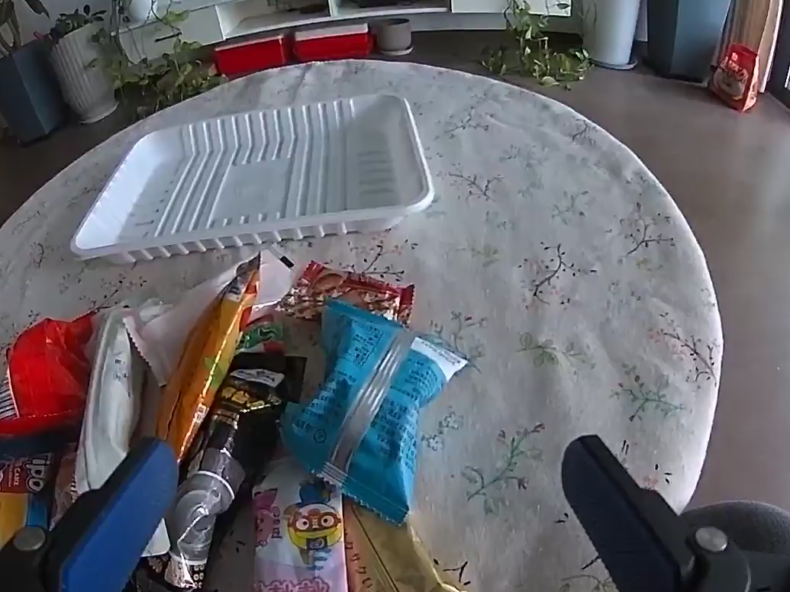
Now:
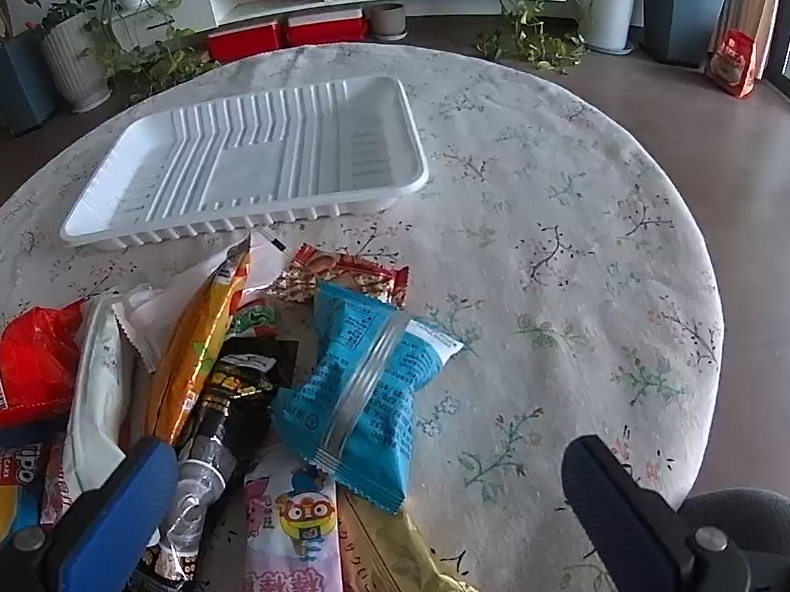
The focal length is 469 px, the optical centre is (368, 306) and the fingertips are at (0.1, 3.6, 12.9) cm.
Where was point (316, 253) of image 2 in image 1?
[323, 271]
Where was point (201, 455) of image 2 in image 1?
[211, 467]
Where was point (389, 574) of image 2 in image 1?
[393, 583]
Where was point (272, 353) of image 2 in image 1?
[280, 368]
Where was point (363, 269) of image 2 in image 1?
[370, 287]
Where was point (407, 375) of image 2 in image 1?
[413, 392]
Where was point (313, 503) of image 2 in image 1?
[320, 515]
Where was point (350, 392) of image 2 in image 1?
[357, 408]
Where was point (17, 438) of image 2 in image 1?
[28, 447]
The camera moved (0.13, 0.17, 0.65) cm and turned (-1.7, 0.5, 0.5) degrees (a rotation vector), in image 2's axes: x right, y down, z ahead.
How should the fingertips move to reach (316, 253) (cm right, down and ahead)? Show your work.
In image 1: (323, 271)
Lens distortion: small
Without the rotation = (323, 271) rotated by (1.7, -0.5, -0.5) degrees = (318, 257)
Parallax in y = 257 - 253 = 4 px, too small to triangulate
Depth by eye ~ 27.3 cm
Right of the camera = (x - centre x) * depth / focal length = (316 - 368) * 27.3 / 469 = -3.0 cm
Down from the camera = (y - centre y) * depth / focal length = (253 - 306) * 27.3 / 469 = -3.1 cm
Offset = (right, down, depth) - fingertips = (-3.0, -3.1, 27.3) - (0.1, 3.6, 12.9) = (-3.1, -6.7, 14.4) cm
Between the fingers? no
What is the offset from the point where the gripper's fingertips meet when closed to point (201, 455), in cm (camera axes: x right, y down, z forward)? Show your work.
In image 1: (211, 467)
Lens distortion: too large to triangulate
Depth by eye ~ 17.7 cm
Right of the camera ~ -6.8 cm
Down from the camera ~ 6.1 cm
Offset = (right, down, depth) - fingertips = (-6.8, 6.1, 17.7) - (0.1, 3.6, 12.9) = (-6.9, 2.5, 4.8) cm
Between the fingers? no
